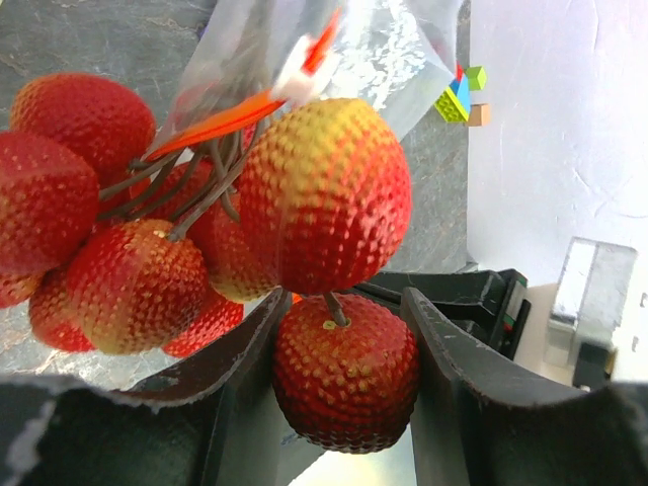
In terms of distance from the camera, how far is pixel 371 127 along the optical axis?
94 mm

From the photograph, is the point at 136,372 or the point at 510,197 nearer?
the point at 136,372

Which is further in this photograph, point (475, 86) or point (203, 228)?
point (475, 86)

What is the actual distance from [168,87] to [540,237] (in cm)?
58.9

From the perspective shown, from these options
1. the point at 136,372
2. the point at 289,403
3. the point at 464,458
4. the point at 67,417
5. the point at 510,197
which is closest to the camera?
the point at 67,417

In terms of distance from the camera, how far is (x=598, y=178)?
60.2 centimetres

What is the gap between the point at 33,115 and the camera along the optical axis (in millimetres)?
146

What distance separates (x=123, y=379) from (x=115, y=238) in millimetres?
224

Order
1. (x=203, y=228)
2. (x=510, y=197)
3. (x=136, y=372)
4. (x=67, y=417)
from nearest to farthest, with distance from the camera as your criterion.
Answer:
(x=67, y=417), (x=203, y=228), (x=136, y=372), (x=510, y=197)

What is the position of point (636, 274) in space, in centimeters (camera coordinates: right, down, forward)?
(11.3, 1.2, 15.0)

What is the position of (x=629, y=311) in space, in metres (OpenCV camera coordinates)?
(0.106, 0.024, 0.144)

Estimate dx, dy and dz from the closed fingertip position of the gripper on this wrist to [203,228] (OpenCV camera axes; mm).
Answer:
(-50, -24, 5)

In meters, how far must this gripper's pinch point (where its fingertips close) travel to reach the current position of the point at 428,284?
0.085

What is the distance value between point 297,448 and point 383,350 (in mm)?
415

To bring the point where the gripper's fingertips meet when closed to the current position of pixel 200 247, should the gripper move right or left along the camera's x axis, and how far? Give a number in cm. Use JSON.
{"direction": "left", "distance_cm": 5.0}

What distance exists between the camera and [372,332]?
0.344 feet

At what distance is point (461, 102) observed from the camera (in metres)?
0.581

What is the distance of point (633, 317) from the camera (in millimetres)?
146

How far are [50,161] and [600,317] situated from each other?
0.181 meters

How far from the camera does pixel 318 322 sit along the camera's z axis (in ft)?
0.356

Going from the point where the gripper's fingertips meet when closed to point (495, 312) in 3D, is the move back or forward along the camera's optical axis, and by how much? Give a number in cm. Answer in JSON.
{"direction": "forward", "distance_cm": 4.7}

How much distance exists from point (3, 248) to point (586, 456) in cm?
13.8

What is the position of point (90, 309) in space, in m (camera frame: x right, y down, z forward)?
(-0.068, 0.019, 0.132)

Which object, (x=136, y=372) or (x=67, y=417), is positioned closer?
(x=67, y=417)

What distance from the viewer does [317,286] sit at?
96 mm

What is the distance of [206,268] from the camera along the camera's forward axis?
0.151 meters

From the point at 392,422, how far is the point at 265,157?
0.066m
